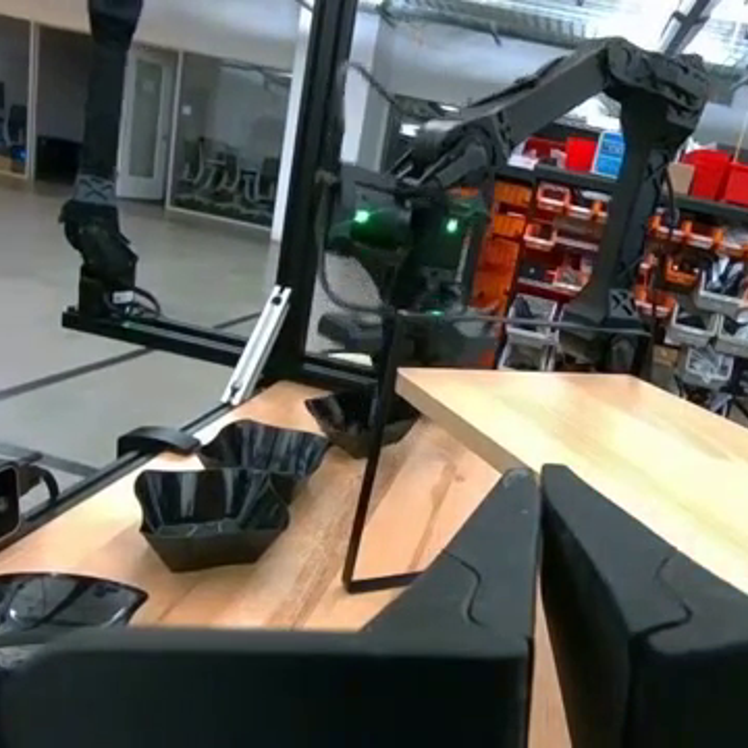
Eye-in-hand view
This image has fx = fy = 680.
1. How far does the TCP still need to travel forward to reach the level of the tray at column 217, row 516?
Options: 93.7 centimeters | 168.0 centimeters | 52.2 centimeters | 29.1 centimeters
29.1 centimeters
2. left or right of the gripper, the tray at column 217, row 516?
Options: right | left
left
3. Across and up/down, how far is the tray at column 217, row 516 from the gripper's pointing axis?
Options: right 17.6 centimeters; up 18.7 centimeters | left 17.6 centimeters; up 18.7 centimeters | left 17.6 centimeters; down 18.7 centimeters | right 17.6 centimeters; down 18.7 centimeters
left 17.6 centimeters; down 18.7 centimeters
